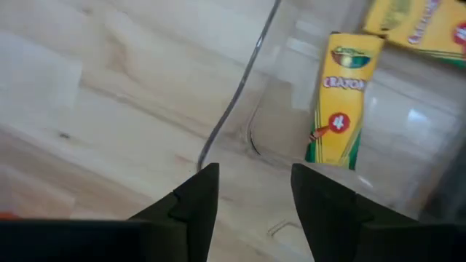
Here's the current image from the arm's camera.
Would the yellow crayon box near (353, 49) remain out ahead of the end effector after it moves 38mm forward? (yes/no) Yes
To line the hand up with the yellow crayon box near (353, 49), how far left or right, and how far up or down? I need it in mm. Digits only. Count right and up as positive. 77, 52
